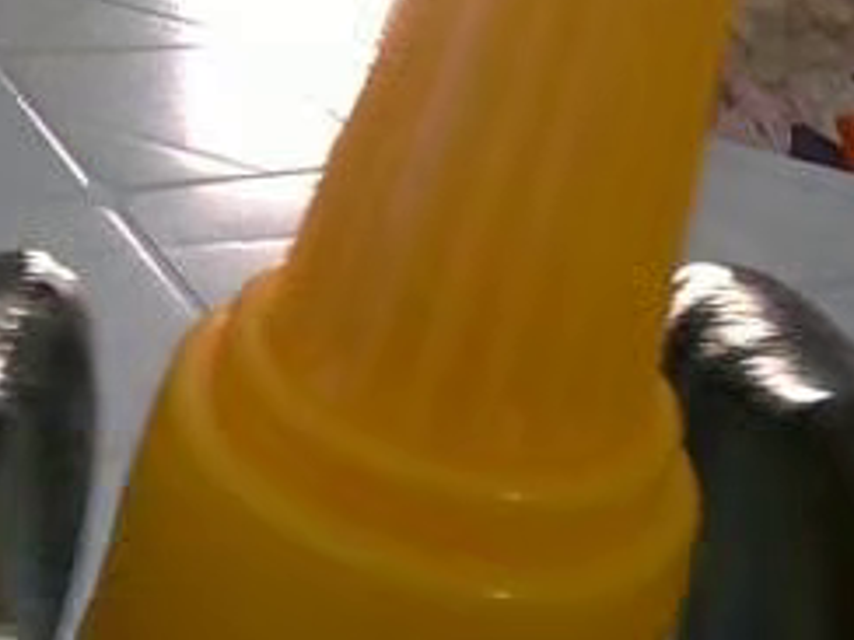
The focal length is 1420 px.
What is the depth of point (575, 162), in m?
0.07
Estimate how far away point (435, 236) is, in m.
0.07
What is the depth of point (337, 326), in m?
0.07
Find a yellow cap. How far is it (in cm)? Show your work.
Position in the image: (435, 438)
Opposite edges: (228, 303), (685, 449)
Size in pixels = √((685 - 228)² + (449 - 303)²) = 480 px
Real size ≈ 2.4 cm
Distance from the camera = focal length × real size / size in pixels = 1420 × 2.4 / 480 = 7.1 cm
